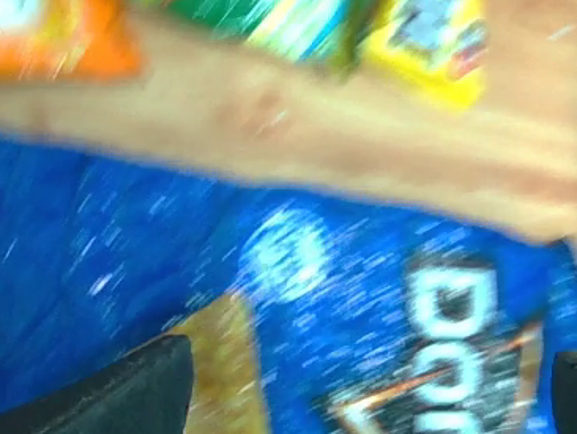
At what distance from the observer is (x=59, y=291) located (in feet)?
0.598

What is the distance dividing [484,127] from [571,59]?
0.266 feet

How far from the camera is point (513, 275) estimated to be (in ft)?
0.797

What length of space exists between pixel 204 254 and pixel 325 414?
6.7 cm

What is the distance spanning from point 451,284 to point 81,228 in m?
0.132

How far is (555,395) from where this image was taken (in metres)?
0.136

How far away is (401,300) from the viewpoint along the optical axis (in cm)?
22.3

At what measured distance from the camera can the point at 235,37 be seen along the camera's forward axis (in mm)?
227

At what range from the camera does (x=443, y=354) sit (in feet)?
0.734

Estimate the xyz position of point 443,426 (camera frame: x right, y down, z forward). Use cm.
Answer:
(5.7, 7.7, 21.6)

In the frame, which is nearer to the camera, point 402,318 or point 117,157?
point 117,157

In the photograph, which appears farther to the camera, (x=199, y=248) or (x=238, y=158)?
(x=238, y=158)

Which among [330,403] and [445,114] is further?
[445,114]

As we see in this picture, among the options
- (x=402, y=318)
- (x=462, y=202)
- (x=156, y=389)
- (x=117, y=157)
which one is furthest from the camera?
(x=462, y=202)

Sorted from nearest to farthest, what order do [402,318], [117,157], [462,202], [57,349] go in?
[57,349] → [117,157] → [402,318] → [462,202]

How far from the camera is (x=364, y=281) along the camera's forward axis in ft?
0.723

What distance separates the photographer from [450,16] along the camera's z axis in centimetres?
25.6

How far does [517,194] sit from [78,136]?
7.59 inches

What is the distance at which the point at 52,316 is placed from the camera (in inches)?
7.08

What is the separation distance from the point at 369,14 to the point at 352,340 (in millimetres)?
125

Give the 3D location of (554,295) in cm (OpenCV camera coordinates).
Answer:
(11.4, 3.4, 25.2)

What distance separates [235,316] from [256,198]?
0.040 m

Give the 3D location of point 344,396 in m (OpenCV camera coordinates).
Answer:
(0.019, 0.062, 0.208)
